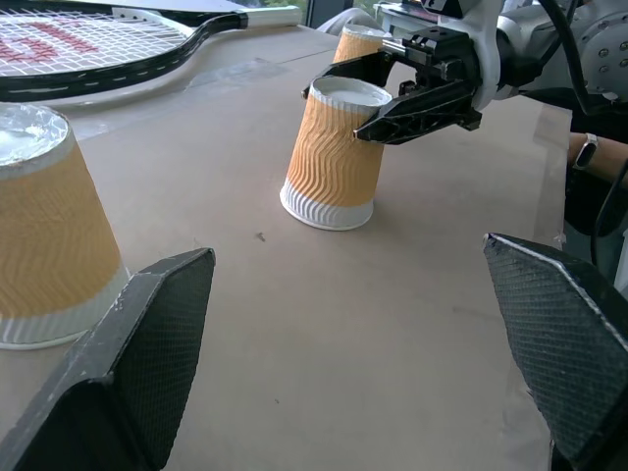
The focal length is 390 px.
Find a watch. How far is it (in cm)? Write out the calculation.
Position in the image: (585, 156)
Edge pixels: (579, 169), (594, 135)
Size in the image = √((594 − 579)² + (169 − 135)²) = 37 px
Real size ≈ 5.9 cm
Depth = focal length × real size ÷ size in the image = 390 × 5.9 ÷ 37 = 62.2 cm
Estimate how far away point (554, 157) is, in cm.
45.4
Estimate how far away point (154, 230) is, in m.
0.238
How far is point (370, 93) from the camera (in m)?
0.258
